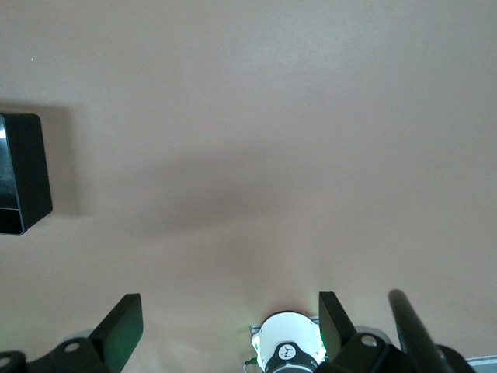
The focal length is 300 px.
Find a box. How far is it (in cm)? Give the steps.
Location: (23, 167)
Edges: (26, 113), (26, 231)
Apparent size = 231 - 113 = 118 px
Physical size ~ 23.4 cm
Depth = focal length * physical size / apparent size = 300 * 23.4 / 118 = 59.5 cm
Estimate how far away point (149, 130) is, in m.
0.622
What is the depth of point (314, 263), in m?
0.698
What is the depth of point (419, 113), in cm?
58.5
